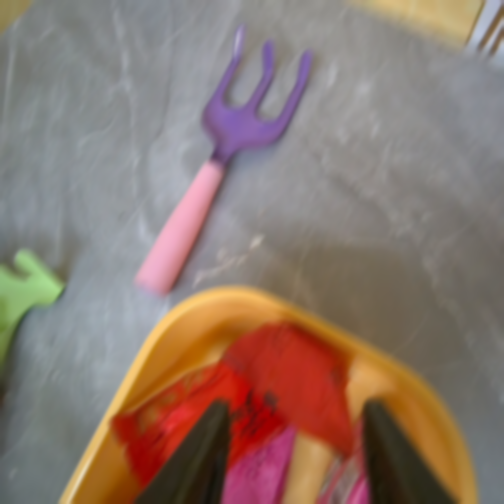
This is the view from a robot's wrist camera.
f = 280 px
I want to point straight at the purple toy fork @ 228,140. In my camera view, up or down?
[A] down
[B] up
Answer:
B
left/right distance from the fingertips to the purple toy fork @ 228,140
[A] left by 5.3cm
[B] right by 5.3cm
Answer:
A
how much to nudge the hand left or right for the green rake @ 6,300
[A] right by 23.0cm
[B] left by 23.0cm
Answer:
B
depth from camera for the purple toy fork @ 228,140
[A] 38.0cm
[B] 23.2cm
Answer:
B
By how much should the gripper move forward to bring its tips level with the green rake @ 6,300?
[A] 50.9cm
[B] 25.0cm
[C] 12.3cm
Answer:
C
